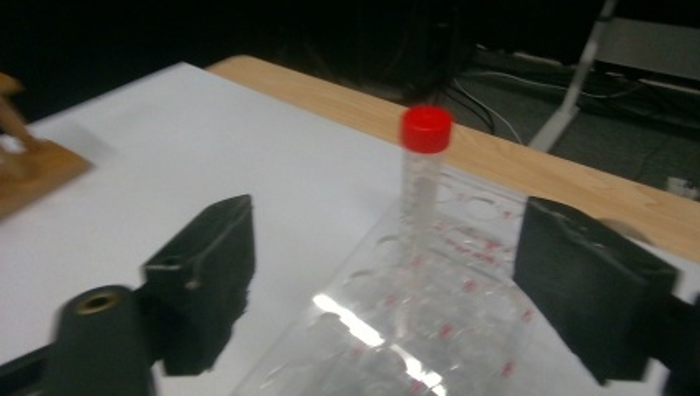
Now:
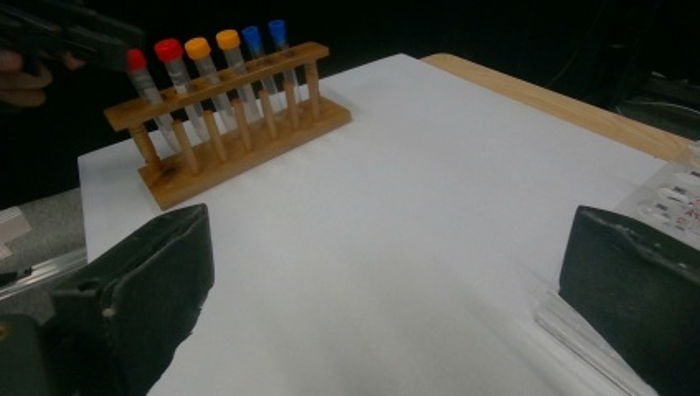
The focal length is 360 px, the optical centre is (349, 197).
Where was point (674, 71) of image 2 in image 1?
[492, 43]
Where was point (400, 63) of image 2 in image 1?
[179, 76]
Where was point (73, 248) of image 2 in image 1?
out of view
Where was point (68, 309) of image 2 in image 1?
on the gripper
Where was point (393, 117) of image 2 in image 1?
[151, 155]
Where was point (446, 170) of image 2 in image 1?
hidden
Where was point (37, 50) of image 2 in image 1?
out of view
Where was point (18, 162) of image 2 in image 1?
out of view
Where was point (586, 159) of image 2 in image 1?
[367, 176]
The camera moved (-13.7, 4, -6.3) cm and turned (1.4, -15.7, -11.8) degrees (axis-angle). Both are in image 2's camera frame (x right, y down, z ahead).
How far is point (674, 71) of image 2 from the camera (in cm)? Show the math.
Same point in image 1: (492, 43)
Lens distortion: small
Without the rotation = (492, 43) rotated by (-1.4, 15.7, 11.8) degrees = (656, 76)
Shift in x = 656 - 674 = -18 px
Pixels from centre = 656 - 349 = 307 px
Depth = (focal length × move right - pixels from centre × move ahead) / shift = (360 × (-13.7) - 307 × (-6.3)) / (-18) = (-4932 - (-1934.1)) / (-18) = -2997.9 / (-18) = 166.6 cm
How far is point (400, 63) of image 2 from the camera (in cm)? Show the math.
Same point in image 1: (179, 76)
Lens distortion: small
Without the rotation = (179, 76) rotated by (-1.4, 15.7, 11.8) degrees = (313, 74)
Shift in x = 313 - 400 = -87 px
Pixels from centre = 313 - 349 = -36 px
Depth = (focal length × move right - pixels from centre × move ahead) / shift = (360 × (-13.7) - (-36) × (-6.3)) / (-87) = (-4932 - 226.8) / (-87) = -5158.8 / (-87) = 59.3 cm
